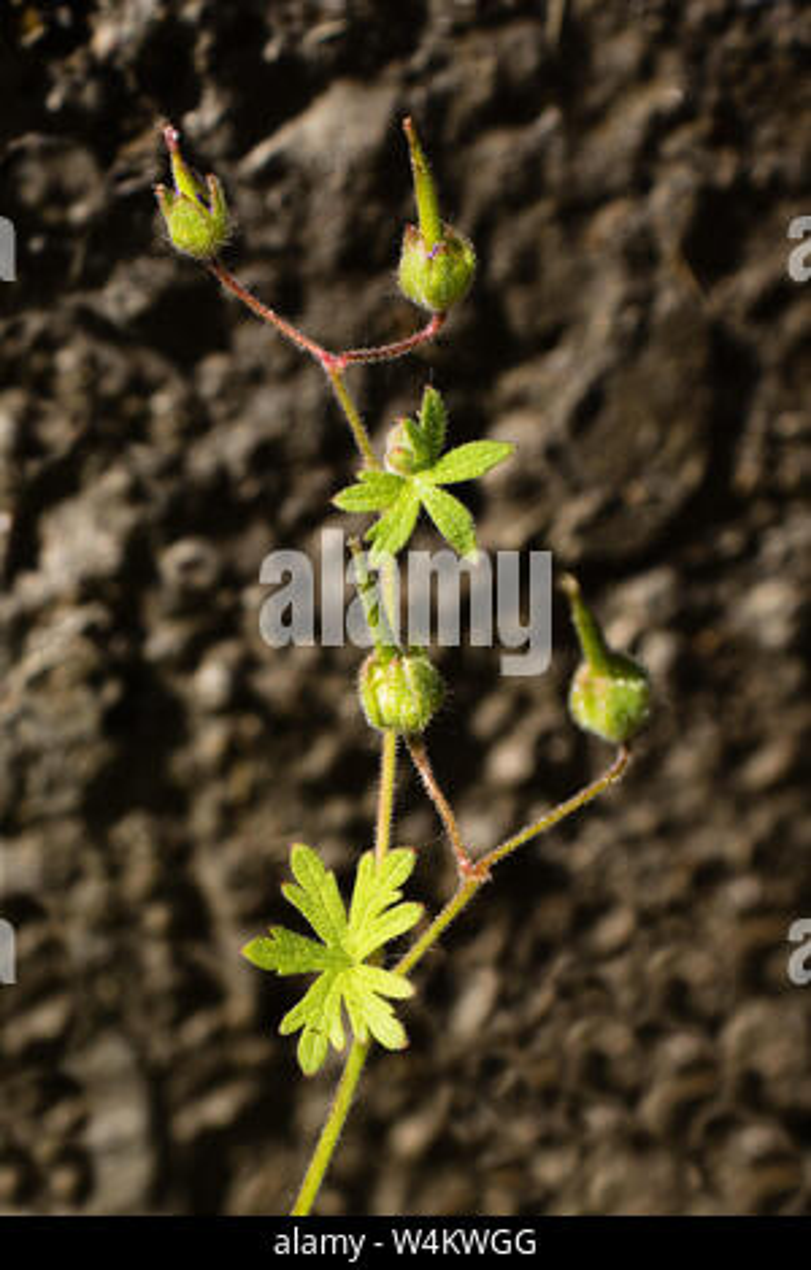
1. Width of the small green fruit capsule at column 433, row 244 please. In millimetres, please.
Around 5 mm across.
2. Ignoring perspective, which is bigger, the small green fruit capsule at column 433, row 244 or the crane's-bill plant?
The crane's-bill plant is bigger.
